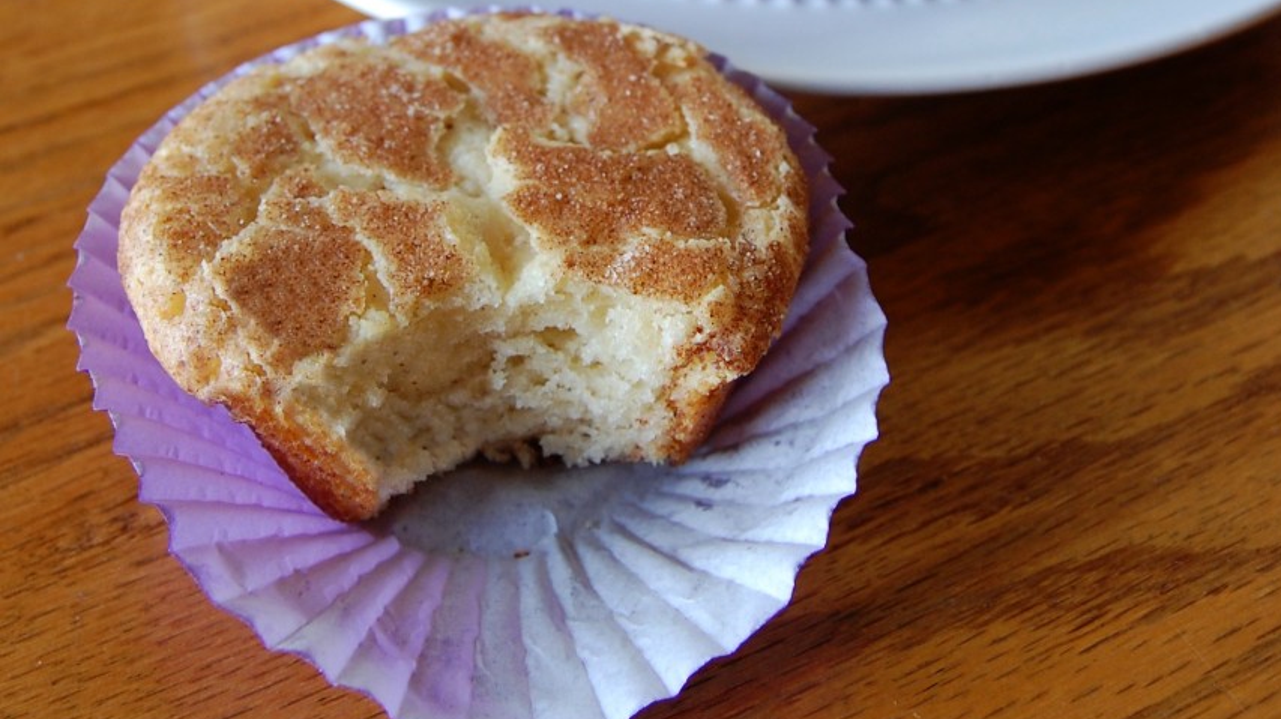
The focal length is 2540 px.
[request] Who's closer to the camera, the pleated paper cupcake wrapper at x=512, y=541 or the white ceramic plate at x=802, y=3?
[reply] Looks like the pleated paper cupcake wrapper.
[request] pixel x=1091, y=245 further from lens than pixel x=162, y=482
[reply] Yes
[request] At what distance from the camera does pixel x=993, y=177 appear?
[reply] 317 mm, roughly.
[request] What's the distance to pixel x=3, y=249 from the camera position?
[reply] Looks like 304 mm.
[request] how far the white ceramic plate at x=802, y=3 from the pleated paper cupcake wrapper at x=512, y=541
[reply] Approximately 84 mm.
